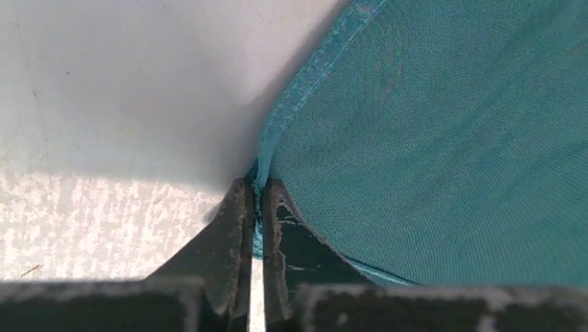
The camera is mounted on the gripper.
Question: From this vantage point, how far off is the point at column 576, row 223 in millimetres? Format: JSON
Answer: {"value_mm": 274}

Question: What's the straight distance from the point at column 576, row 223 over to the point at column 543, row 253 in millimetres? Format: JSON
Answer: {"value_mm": 23}

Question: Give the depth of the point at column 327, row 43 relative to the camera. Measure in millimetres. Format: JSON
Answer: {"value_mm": 138}

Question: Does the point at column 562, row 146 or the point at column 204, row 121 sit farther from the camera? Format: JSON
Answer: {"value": "point at column 562, row 146"}

